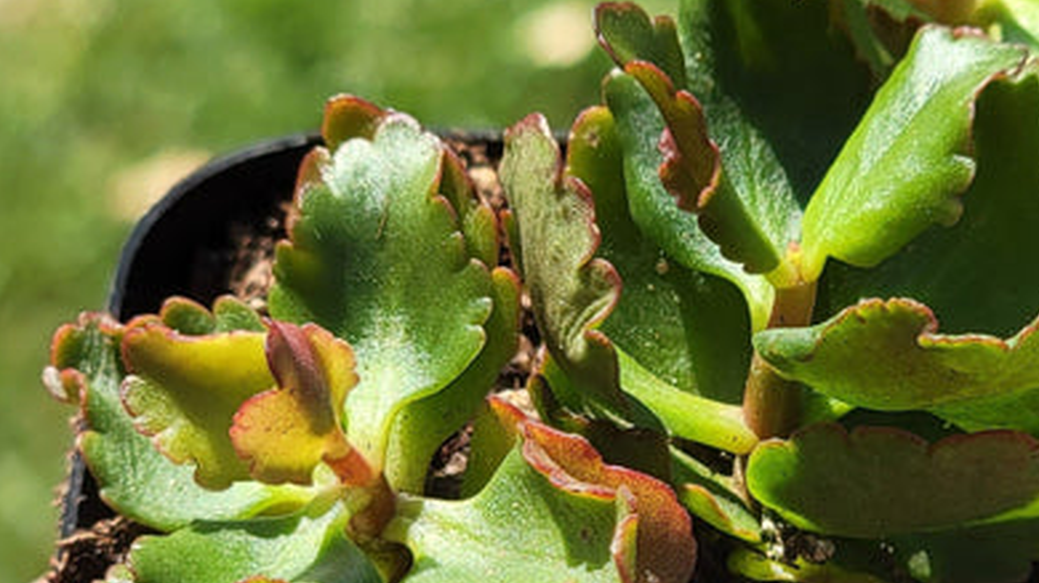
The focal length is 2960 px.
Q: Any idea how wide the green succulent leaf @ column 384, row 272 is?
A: 11 millimetres.
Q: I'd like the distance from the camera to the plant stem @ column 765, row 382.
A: 150 millimetres.
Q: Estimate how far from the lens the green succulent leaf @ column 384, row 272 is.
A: 150 millimetres.
